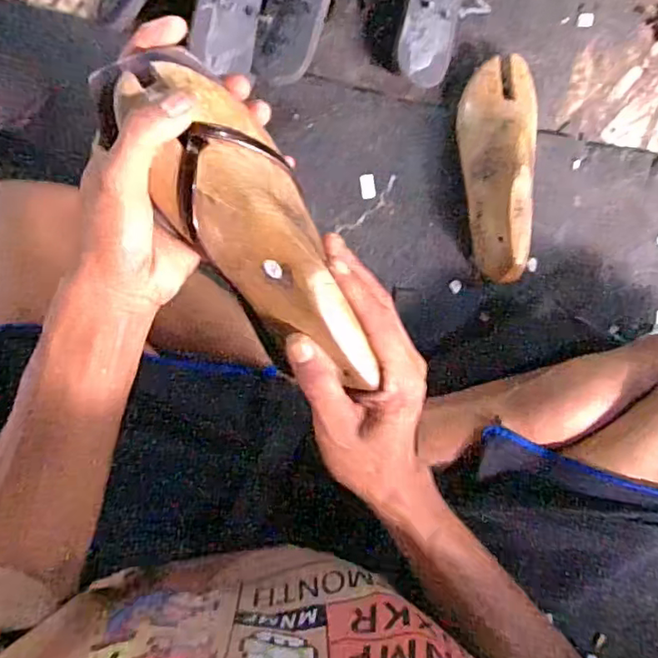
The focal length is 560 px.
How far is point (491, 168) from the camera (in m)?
0.523
